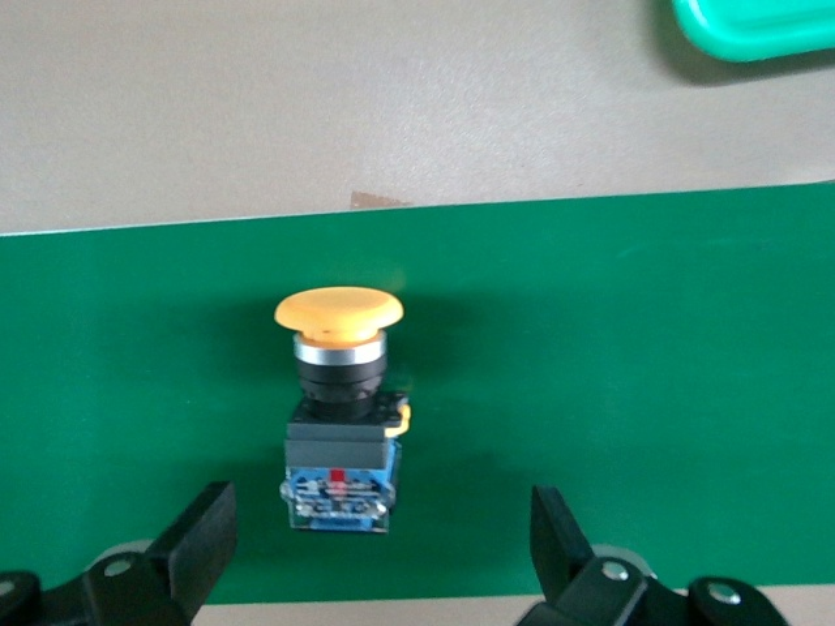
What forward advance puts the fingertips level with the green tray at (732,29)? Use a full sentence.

Ignoring sideways offset, the green tray at (732,29) is ahead of the fingertips along the approach axis by 58 millimetres.

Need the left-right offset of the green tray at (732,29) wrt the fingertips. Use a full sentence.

Seen from the wrist camera, the green tray at (732,29) is offset from the fingertips by 138 millimetres to the right.

